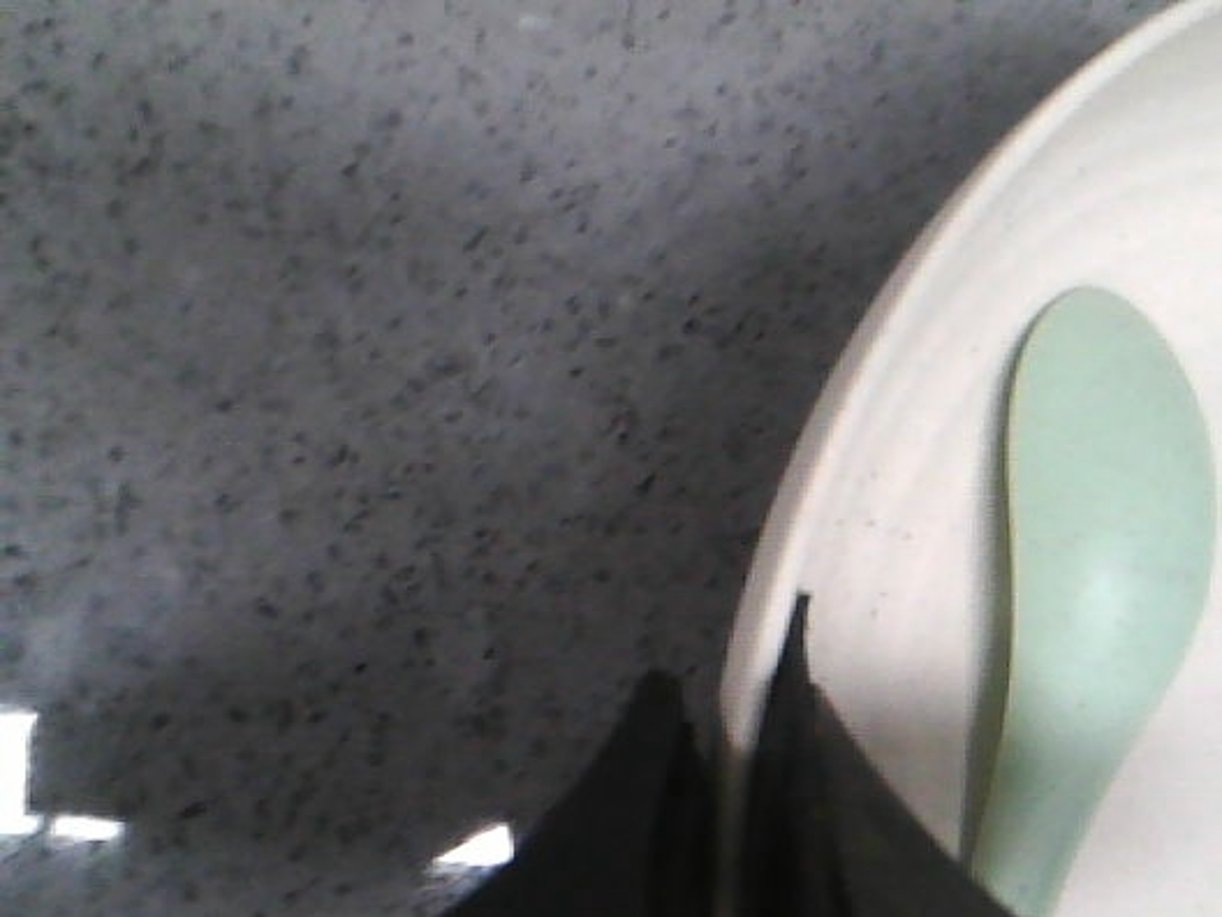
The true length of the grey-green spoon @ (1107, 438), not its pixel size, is 8 centimetres.
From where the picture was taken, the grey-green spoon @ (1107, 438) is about 17 centimetres away.
